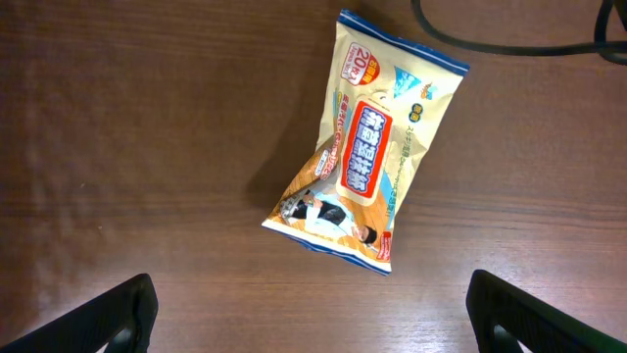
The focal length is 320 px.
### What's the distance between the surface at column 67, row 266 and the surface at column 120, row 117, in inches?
Just about 6.3 inches.

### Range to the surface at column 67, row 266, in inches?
About 12.5 inches.

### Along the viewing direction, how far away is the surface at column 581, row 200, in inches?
Around 14.2 inches.

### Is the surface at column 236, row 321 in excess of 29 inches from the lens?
no

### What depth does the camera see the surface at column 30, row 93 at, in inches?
Roughly 11.8 inches from the viewpoint.

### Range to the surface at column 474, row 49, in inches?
Roughly 13.1 inches from the viewpoint.

